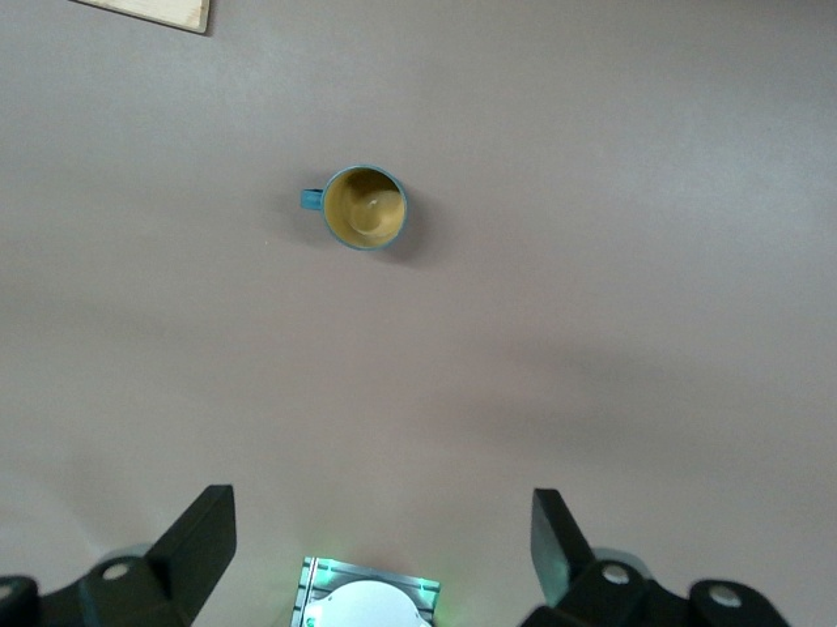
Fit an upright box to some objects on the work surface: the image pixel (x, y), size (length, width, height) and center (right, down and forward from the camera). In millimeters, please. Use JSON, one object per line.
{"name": "blue mug", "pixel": [364, 207], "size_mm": [94, 88, 69], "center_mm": [-58, -113, 546]}

